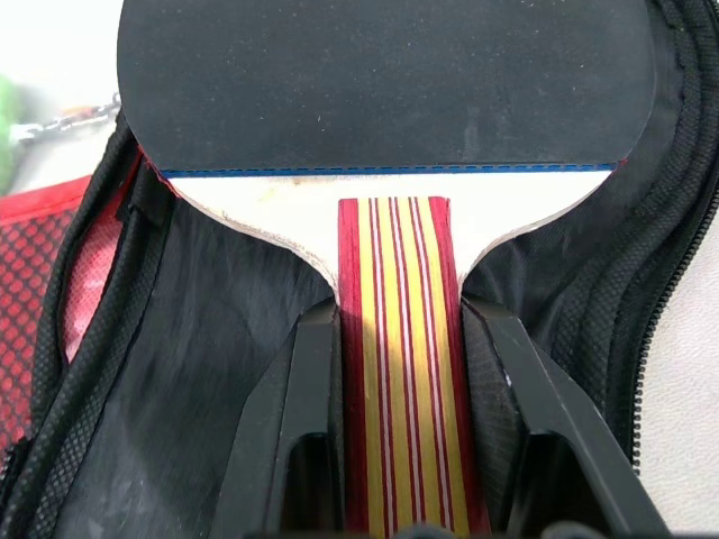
the spot at (392,395) z distance from camera: 78mm
the paddle near (394,90) z distance from camera: 112mm
the spot at (566,102) z distance from camera: 113mm
the spot at (261,227) z distance from camera: 102mm
the spot at (611,341) z distance from camera: 115mm
the spot at (370,312) z distance from camera: 85mm
the spot at (230,377) observed depth: 117mm
